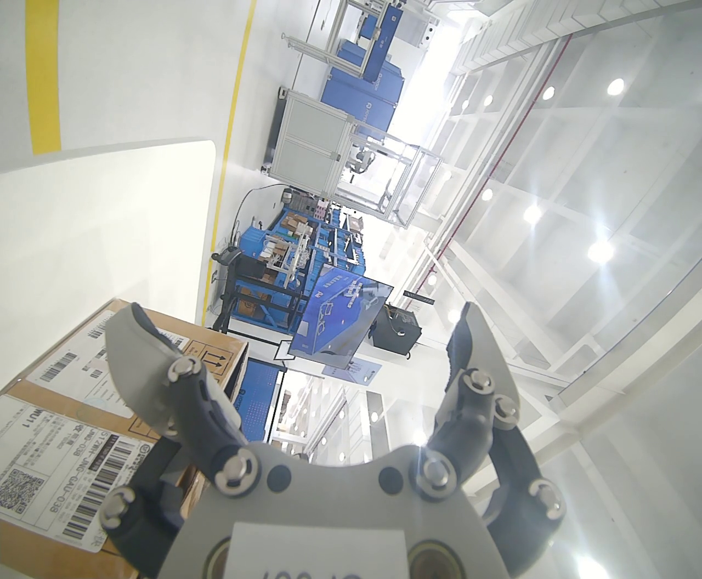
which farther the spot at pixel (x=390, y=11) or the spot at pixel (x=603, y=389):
The spot at pixel (x=603, y=389)
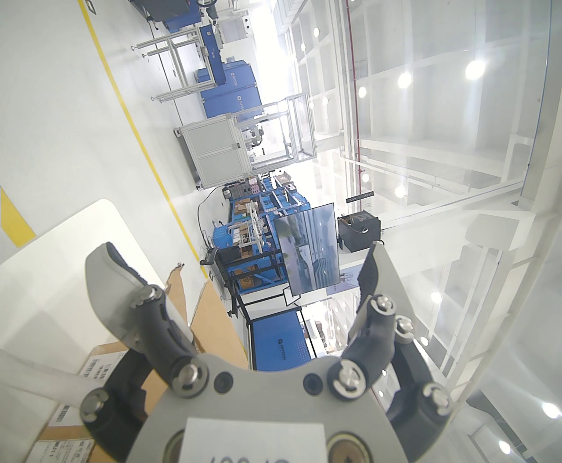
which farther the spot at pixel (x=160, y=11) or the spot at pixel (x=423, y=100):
The spot at pixel (x=423, y=100)
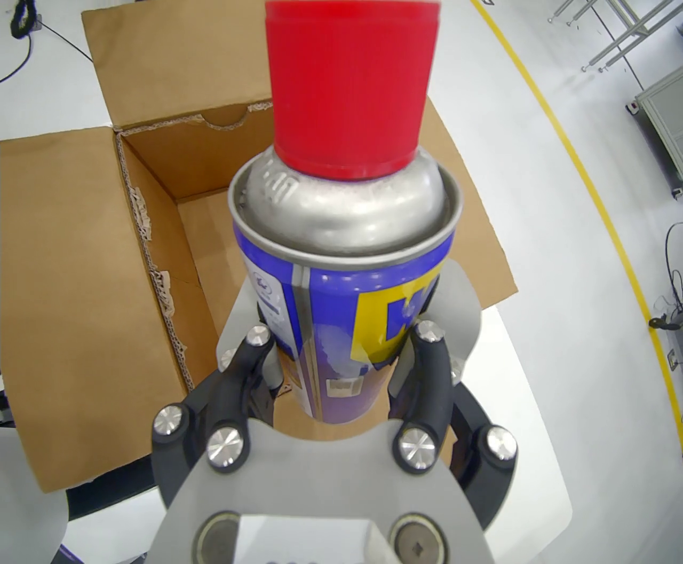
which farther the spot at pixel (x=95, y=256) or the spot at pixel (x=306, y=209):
The spot at pixel (x=95, y=256)
